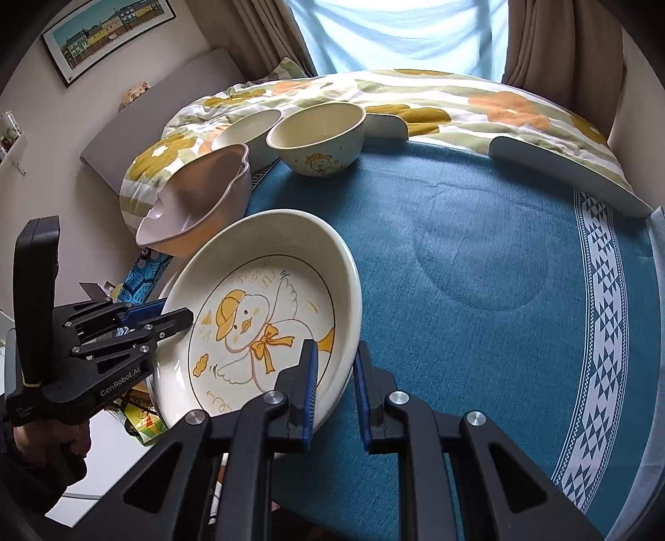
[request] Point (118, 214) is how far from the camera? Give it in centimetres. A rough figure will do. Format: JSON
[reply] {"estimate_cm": 90}
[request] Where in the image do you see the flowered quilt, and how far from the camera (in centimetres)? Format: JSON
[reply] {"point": [456, 100], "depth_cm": 60}
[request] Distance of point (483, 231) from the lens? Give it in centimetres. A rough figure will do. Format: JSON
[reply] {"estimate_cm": 19}
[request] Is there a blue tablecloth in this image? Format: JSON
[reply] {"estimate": true}
